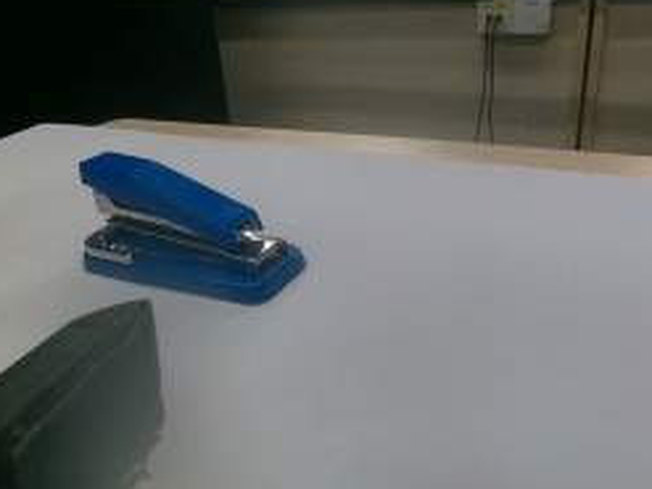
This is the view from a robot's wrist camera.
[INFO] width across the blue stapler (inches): 2.2
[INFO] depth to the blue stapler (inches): 12.3
